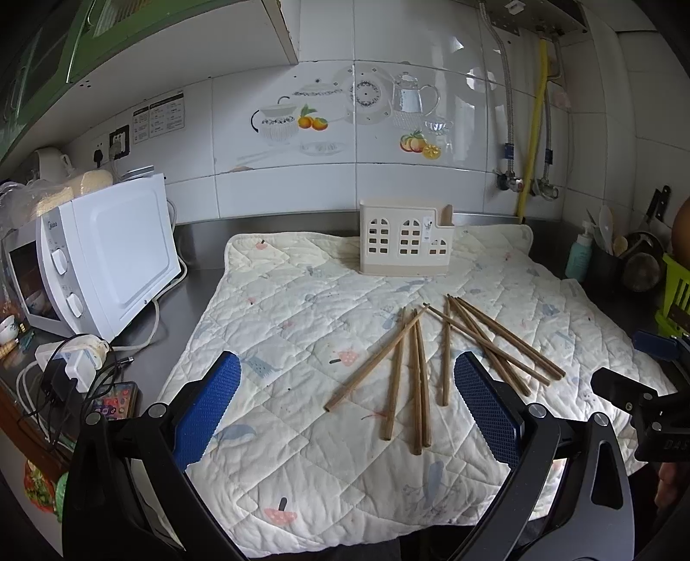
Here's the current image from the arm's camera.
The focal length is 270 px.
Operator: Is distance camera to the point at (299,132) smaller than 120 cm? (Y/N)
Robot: Y
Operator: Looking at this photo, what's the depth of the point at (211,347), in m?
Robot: 0.328 m
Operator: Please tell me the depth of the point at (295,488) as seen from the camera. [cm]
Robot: 16.9 cm
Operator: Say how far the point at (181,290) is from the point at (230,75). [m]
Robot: 0.506 m
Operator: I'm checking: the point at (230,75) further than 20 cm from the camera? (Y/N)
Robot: Y
